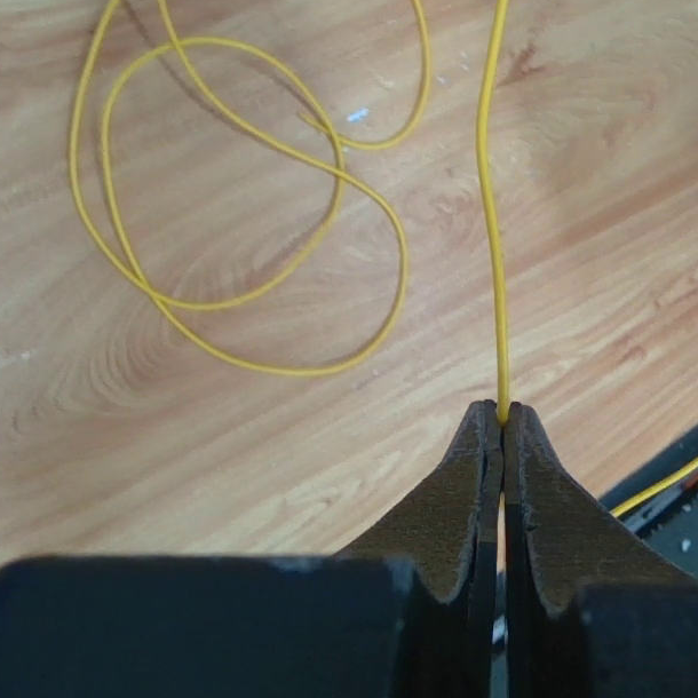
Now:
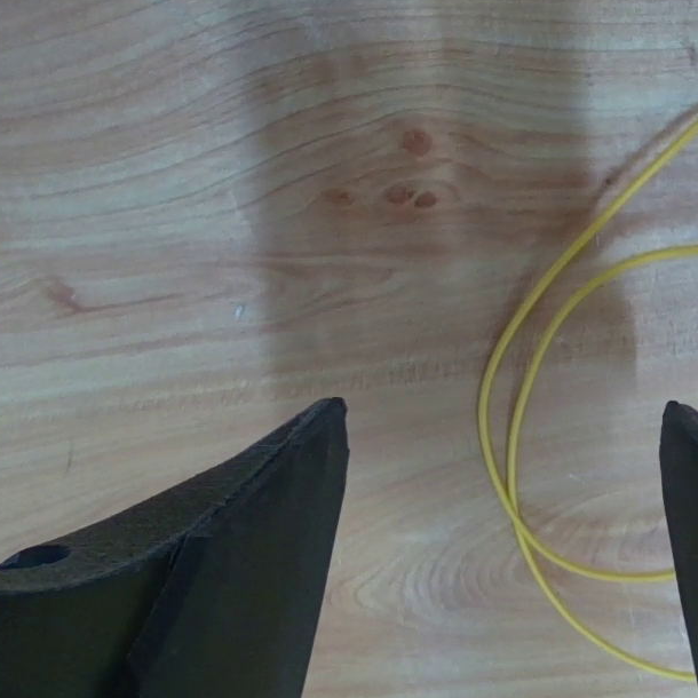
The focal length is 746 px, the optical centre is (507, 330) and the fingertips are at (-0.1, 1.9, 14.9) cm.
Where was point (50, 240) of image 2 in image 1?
out of view
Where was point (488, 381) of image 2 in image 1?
[76, 191]
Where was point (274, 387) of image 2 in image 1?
out of view
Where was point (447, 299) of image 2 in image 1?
[21, 137]
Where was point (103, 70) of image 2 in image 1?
out of view
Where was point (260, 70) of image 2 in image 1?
out of view
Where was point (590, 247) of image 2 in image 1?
[98, 78]
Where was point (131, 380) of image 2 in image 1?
out of view
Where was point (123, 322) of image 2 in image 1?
out of view
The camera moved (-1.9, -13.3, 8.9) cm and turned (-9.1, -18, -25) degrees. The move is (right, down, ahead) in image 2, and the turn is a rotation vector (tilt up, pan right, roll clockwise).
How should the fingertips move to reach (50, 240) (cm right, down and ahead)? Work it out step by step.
Same point in image 1: out of view, so can't triangulate
Depth ≈ 14.4 cm
Right of the camera = (x - centre x) · depth / focal length = (50 - 507) · 14.4 / 746 = -8.8 cm
Down from the camera = (y - centre y) · depth / focal length = (240 - 330) · 14.4 / 746 = -1.7 cm
From the fingertips = (right, down, depth) - fingertips = (-8.8, -1.7, 14.4) - (-0.1, 1.9, 14.9) = (-8.7, -3.6, -0.5) cm
Between the fingers? no
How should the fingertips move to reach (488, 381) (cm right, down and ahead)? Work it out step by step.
Same point in image 1: (76, 191)
Lens distortion: small
With the camera's turn undone = (76, 191) rotated by (9.1, 18, 25) degrees = (442, -27)
Disparity in y = -27 - 381 = -408 px
Pixels from centre = -27 - 330 = -357 px
Depth = (focal length · move down - pixels from centre · move ahead) / disparity = (746 · (-13.3) - (-357) · 8.9) / (-408) = (-9921.8 - (-3177.3)) / (-408) = -6744.5 / (-408) = 16.5 cm
Right of the camera = (x - centre x) · depth / focal length = (488 - 507) · 16.5 / 746 = -0.4 cm
Down from the camera = (y - centre y) · depth / focal length = (381 - 330) · 16.5 / 746 = 1.1 cm
From the fingertips = (right, down, depth) - fingertips = (-0.4, 1.1, 16.5) - (-0.1, 1.9, 14.9) = (-0.3, -0.8, 1.6) cm
Between the fingers? no
